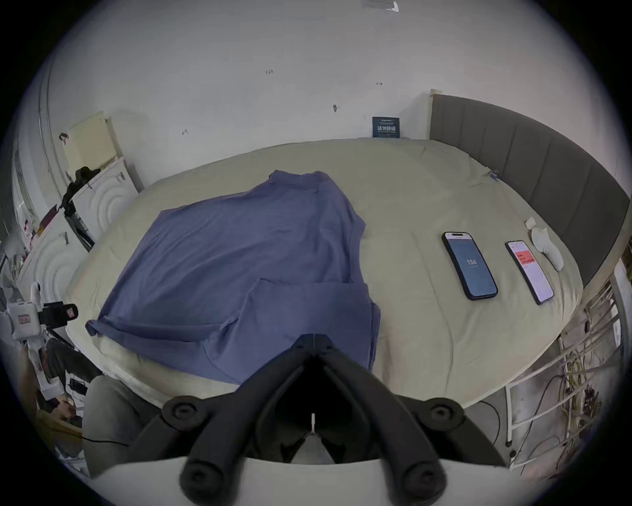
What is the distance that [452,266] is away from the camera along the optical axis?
0.269 meters

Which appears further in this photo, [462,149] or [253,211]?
[462,149]

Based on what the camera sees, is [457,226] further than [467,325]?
Yes

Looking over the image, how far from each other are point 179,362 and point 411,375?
0.319 meters

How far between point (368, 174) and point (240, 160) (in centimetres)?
70.2

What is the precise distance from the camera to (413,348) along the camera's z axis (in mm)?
198

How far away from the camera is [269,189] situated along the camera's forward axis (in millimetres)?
476

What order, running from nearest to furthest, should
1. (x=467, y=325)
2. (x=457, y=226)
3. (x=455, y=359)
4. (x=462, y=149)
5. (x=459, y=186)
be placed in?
(x=455, y=359) < (x=467, y=325) < (x=457, y=226) < (x=459, y=186) < (x=462, y=149)

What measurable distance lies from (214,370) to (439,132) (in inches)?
51.24

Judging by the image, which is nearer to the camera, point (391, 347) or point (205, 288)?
point (391, 347)

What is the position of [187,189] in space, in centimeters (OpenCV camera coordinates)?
(-57.7, -28.5, 67.7)

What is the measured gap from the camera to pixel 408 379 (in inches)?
6.85

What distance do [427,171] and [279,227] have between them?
1.666ft

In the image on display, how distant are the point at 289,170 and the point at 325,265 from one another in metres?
0.456

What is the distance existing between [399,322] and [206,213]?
51.2 centimetres

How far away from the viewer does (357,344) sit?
19.4 centimetres

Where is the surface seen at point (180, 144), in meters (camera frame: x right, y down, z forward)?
(-0.943, -0.756, 0.933)

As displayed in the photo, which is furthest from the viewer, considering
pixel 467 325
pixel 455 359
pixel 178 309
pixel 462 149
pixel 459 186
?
pixel 462 149

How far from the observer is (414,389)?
0.163 meters

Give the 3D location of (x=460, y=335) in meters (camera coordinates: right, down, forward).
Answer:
(0.200, 0.114, 0.194)

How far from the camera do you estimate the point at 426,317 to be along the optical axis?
0.730ft

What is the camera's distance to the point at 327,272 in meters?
0.282

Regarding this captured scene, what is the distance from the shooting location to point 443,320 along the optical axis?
8.42 inches
